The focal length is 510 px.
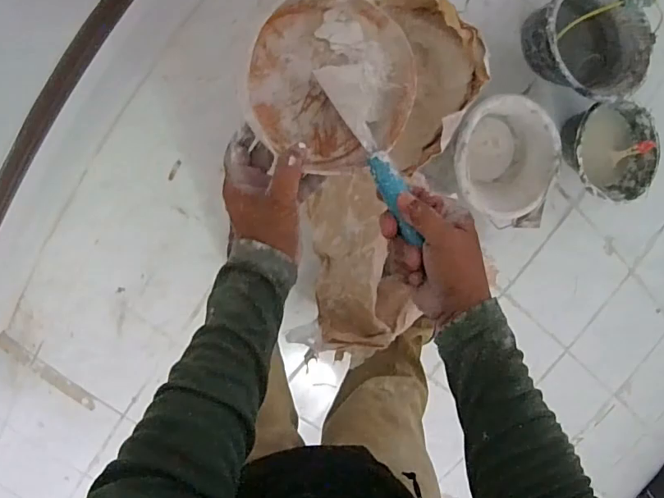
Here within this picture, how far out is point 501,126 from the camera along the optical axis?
45.03 inches

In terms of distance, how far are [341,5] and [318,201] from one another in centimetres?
53.1

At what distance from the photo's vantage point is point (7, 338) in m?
1.168

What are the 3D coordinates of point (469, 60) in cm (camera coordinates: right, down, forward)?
(18.2, -25.1, 62.7)

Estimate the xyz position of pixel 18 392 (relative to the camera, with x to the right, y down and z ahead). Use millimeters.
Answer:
(-902, 404, 1219)

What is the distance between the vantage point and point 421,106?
72.9 centimetres

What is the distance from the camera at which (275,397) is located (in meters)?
0.668

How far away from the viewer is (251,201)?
0.425m

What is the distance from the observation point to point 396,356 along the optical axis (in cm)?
107.4

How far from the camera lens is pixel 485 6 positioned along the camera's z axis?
1060 mm

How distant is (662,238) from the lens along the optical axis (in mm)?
1233

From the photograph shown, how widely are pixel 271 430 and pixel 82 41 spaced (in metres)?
0.575

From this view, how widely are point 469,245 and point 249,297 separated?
18.4 cm

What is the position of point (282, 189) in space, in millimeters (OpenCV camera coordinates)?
(-40, -49, 414)

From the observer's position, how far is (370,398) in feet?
2.695

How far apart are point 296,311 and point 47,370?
719mm
